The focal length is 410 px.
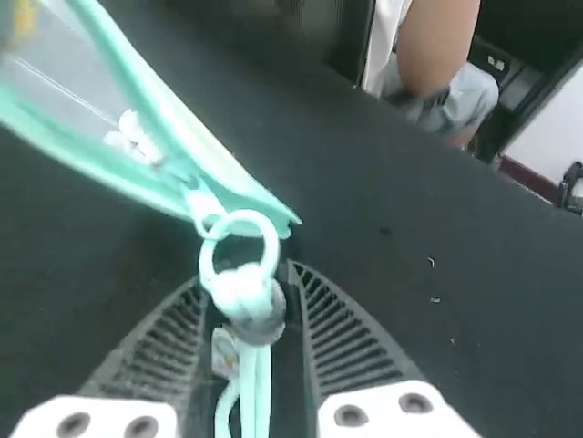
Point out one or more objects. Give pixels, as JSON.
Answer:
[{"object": "round mint ring", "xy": [240, 244]}, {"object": "mint pull cord", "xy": [241, 297]}]

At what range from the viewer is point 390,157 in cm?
37.4

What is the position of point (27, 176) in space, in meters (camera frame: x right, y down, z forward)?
(-0.181, -0.028, 0.274)

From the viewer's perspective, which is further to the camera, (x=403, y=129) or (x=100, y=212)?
(x=403, y=129)

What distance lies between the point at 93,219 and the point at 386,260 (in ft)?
0.678

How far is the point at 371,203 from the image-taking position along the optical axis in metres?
0.339

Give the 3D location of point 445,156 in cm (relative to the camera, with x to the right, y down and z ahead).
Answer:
(14.0, -6.0, 39.1)

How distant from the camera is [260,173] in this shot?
0.327 metres

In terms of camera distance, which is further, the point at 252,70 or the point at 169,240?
the point at 252,70

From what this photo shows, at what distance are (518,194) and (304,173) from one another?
0.203 meters

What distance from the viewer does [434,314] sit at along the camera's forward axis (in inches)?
11.52

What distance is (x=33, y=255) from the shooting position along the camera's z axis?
24.6 centimetres

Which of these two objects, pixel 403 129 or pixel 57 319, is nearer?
pixel 57 319

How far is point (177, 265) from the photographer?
26.6cm

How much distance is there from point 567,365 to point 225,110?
0.328 metres

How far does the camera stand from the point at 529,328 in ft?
0.996

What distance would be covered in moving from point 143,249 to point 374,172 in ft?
0.660

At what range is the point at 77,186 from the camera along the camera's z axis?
0.921 ft
